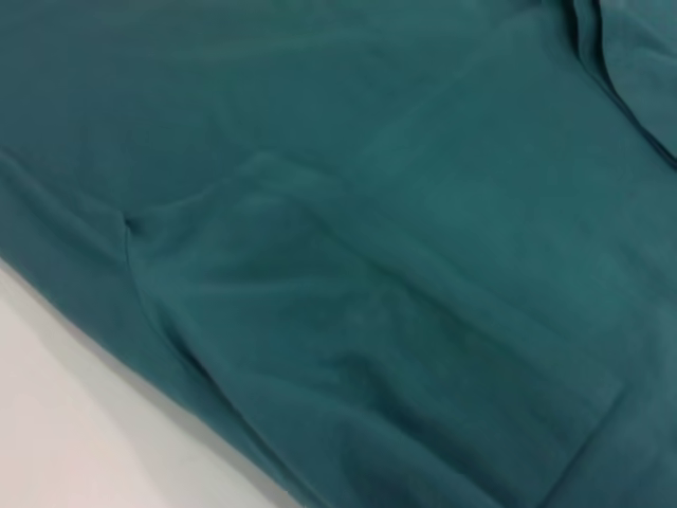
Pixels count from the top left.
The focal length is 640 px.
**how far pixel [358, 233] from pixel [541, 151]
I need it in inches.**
4.3 in

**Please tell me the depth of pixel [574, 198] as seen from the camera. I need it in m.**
0.304 m

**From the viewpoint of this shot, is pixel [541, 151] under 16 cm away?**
no

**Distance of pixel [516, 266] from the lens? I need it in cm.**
27.8 cm

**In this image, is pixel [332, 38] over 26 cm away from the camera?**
yes

